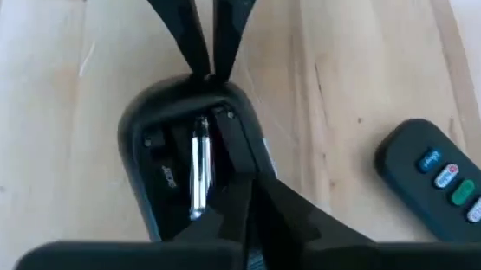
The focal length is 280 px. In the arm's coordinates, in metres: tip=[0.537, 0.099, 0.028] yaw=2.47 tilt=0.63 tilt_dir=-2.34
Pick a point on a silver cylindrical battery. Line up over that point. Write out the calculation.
Silver cylindrical battery: at (198, 166)
Spot straight below the gripper: (242, 189)
Error right in the picture: about -0.021 m
Error up in the picture: about 0.007 m
Picture right, in the arm's axes = (cos(yaw), sin(yaw)) = (cos(2.47), sin(2.47)) = (-0.783, 0.622)
Picture up, in the arm's axes = (-sin(yaw), cos(yaw)) = (-0.622, -0.783)
Move = error right * picture right + error up * picture up = -0.021 * (-0.783, 0.622) + 0.007 * (-0.622, -0.783) = (0.012, -0.019) m
Target = tip + move = (0.537, 0.099) + (0.012, -0.019) = (0.549, 0.080) m
Distance to move = sqrt(0.012^2 + (-0.019)^2) = 0.022 m
Lined up already (within 0.02 m)? 0.022 >= 0.02, so no
